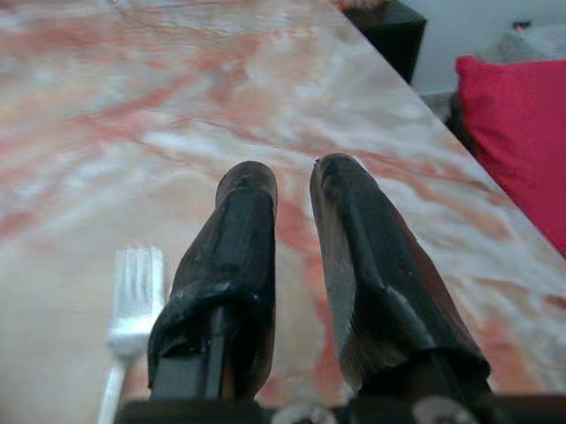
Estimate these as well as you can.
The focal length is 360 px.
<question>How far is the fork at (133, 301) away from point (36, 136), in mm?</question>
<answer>roughly 200 millimeters</answer>
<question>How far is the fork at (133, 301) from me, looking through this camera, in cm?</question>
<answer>Roughly 17.1 centimeters.</answer>
